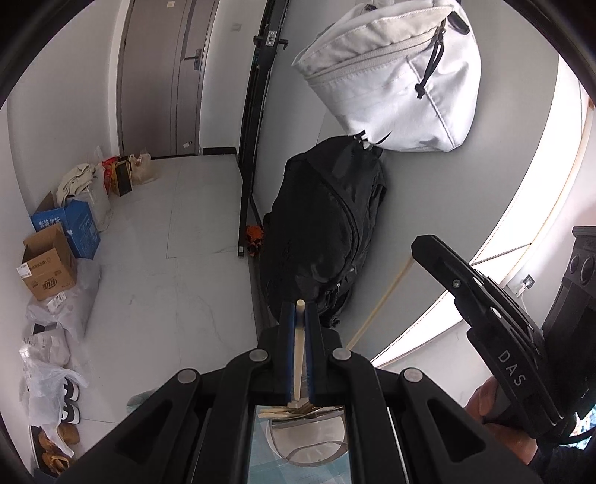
(1) How far off is the point at 122,155 from whoever took this picture, in cm? Tell me briefly.
Solution: Depth: 164.7 centimeters.
(2) Which one is less deep in the scene, the black backpack at 324,238 or the white fabric bag at 394,74? Tell me briefly.
Solution: The white fabric bag, I think.
(3) From this vantage point, how far off is the point at 304,159, in cm? Tell me briefly.
Solution: 40.0 centimeters or so.
(4) As seen in the photo, which lies farther from the camera: the point at 407,330 or the point at 431,88? Answer in a sentence.
Solution: I'd go with the point at 407,330.
(5) how far away is the point at 399,193 from the camera in this shot
Give it in cm. Tell me briefly.
Solution: Roughly 36.8 centimeters from the viewpoint.
